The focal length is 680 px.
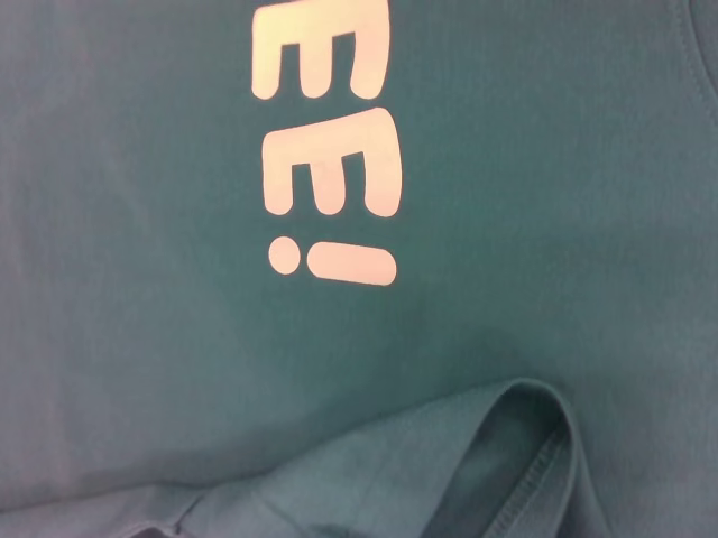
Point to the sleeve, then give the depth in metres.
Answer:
(494,460), 0.211 metres

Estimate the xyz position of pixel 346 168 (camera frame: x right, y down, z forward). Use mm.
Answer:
(-2, -35, 228)

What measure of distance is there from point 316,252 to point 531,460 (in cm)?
9.7

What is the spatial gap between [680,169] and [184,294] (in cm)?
17.8

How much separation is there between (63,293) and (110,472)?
81 mm

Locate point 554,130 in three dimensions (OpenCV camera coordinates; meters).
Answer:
(0.057, -0.041, 0.194)

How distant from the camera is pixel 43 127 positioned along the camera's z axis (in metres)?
0.298

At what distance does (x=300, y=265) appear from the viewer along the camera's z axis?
0.241 meters

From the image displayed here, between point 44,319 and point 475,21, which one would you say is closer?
point 475,21

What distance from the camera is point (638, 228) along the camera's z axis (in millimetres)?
187

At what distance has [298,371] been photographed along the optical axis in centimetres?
24.5

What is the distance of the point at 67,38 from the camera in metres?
0.285

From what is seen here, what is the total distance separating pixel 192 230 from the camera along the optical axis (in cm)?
26.1

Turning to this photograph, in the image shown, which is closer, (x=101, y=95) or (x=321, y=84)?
(x=321, y=84)

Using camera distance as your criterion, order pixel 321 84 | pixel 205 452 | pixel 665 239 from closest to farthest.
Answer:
pixel 665 239 < pixel 321 84 < pixel 205 452

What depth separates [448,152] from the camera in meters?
0.210

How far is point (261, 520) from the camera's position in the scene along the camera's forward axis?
0.230 metres

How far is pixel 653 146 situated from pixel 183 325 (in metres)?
0.178
